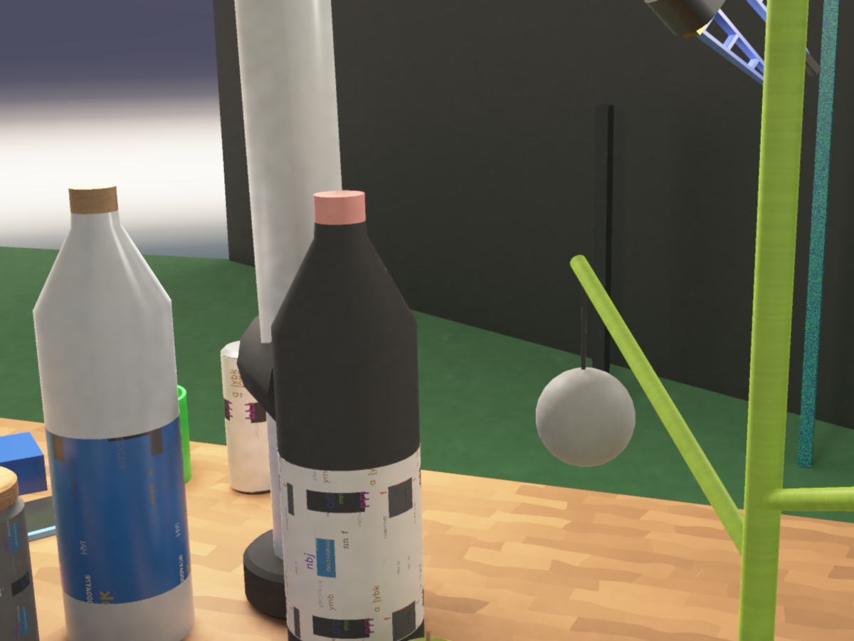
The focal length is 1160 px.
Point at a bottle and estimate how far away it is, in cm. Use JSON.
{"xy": [348, 439], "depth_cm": 66.8}
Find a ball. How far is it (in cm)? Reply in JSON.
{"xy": [585, 417], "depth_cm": 54.0}
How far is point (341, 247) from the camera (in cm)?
66.9
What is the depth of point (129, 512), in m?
0.753
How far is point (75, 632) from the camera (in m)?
0.782
